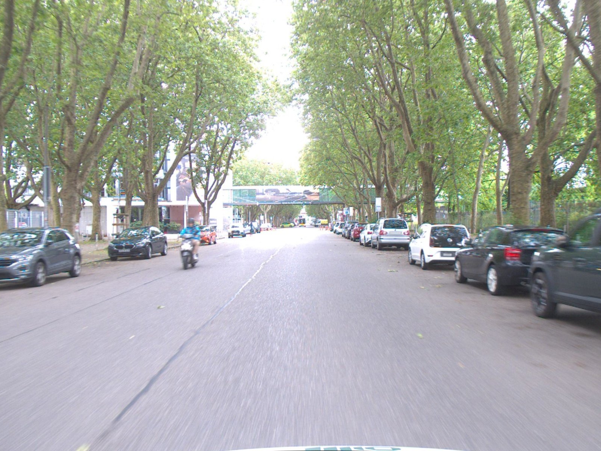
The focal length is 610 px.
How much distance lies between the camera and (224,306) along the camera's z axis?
1070 centimetres

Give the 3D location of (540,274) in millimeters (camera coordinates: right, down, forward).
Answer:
(3926, 757, 9784)

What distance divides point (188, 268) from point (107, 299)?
7.91 m

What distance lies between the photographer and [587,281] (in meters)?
8.11

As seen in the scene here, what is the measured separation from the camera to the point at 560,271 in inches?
354

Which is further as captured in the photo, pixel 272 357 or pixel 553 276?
pixel 553 276

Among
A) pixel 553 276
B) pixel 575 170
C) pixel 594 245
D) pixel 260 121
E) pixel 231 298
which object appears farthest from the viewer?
pixel 260 121

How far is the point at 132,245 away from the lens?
1067 inches

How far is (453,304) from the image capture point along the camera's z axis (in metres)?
10.9

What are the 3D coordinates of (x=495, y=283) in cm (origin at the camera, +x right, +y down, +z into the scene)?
(412, 118, 1273)

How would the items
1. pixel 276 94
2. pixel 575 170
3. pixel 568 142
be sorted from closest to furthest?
pixel 575 170
pixel 568 142
pixel 276 94

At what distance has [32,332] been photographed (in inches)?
357

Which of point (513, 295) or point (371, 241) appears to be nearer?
point (513, 295)

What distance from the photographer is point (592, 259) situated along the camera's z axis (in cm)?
811

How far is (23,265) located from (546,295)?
12.8 m

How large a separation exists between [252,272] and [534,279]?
9.51 meters

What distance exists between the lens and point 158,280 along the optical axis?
54.0ft

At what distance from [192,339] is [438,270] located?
1227 centimetres

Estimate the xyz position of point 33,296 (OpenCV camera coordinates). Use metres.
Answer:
(-6.13, 1.55, 14.19)

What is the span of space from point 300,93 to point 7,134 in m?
23.2

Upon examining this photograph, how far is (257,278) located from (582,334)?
9288mm

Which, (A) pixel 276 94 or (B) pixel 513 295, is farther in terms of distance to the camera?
(A) pixel 276 94

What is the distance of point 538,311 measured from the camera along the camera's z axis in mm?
9733
